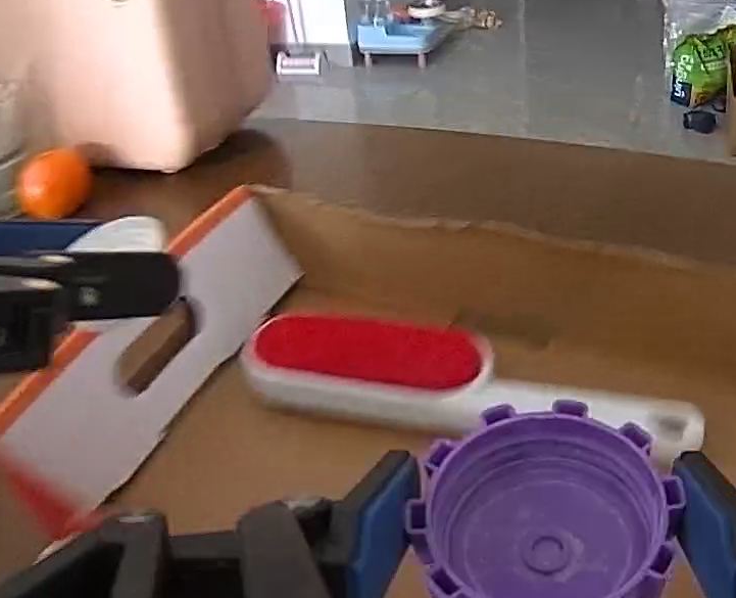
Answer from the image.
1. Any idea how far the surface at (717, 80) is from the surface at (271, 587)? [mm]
approximately 2522 millimetres
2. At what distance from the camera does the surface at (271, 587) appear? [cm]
approximately 7.9 centimetres
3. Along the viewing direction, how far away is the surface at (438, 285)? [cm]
approximately 42.2 centimetres
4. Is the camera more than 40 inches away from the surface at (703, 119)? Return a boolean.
true
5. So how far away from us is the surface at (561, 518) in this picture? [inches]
approximately 5.1 inches
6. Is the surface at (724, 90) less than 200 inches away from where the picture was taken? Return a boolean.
true
